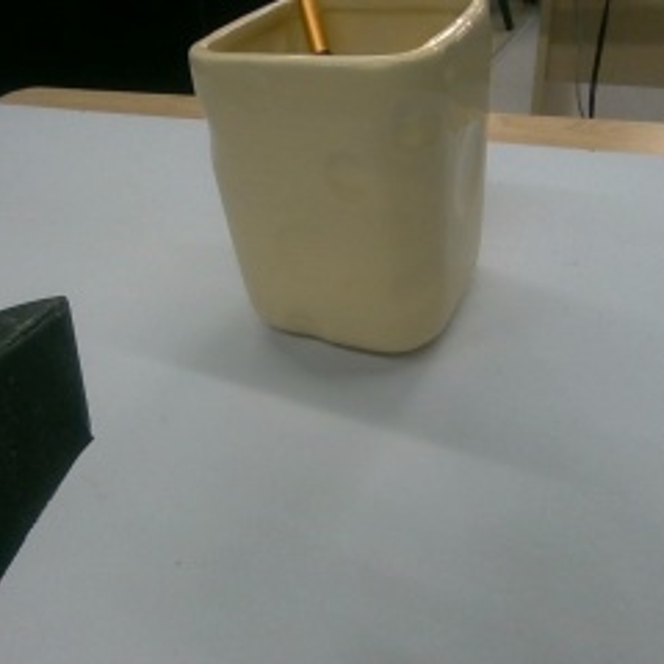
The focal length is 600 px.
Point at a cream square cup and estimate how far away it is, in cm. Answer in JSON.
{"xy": [349, 128], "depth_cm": 17.3}
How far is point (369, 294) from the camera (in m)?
0.210
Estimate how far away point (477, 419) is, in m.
0.207
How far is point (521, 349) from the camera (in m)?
0.232
